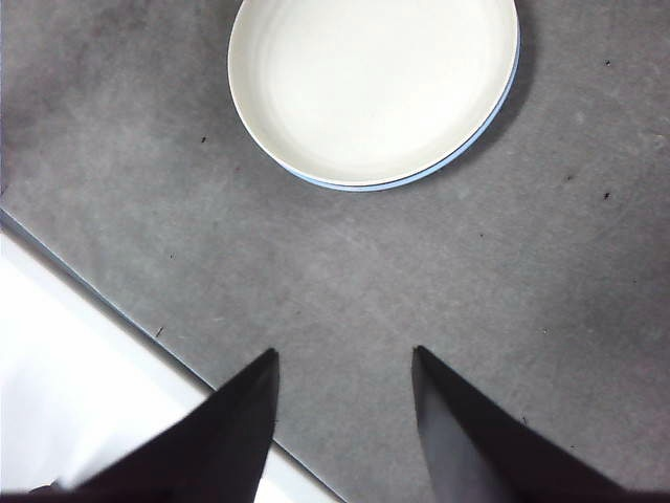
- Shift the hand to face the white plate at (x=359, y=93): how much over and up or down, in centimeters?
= 1.2 to the right, 5.3 up
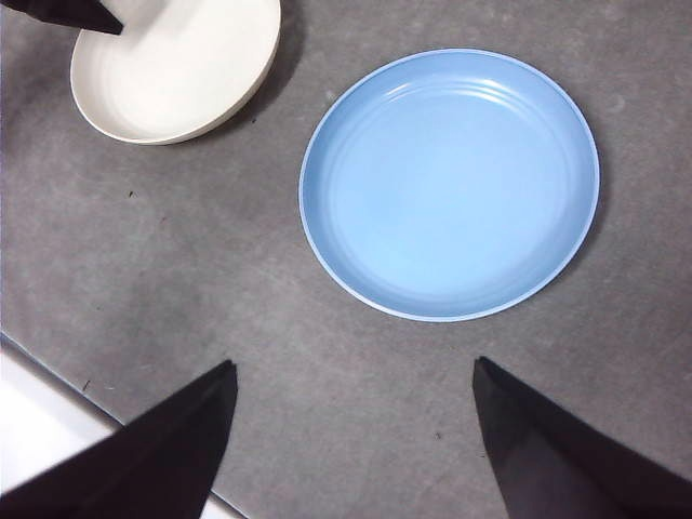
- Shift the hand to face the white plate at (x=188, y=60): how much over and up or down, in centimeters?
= 14.8 to the left, 7.9 up
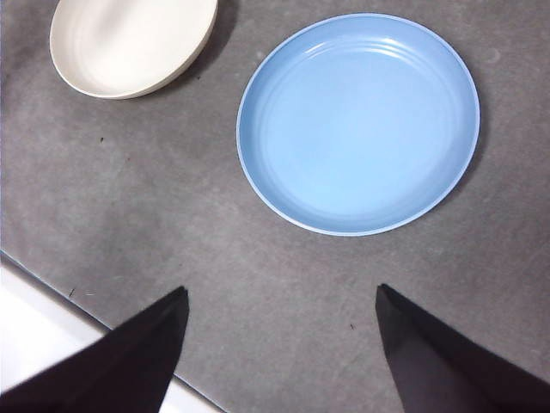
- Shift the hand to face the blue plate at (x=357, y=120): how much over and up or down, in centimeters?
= 6.8 to the right, 1.7 up
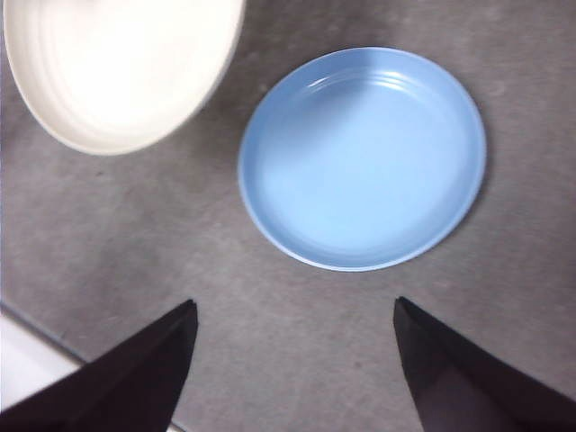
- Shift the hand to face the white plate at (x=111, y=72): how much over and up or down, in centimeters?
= 14.7 to the left, 6.0 up
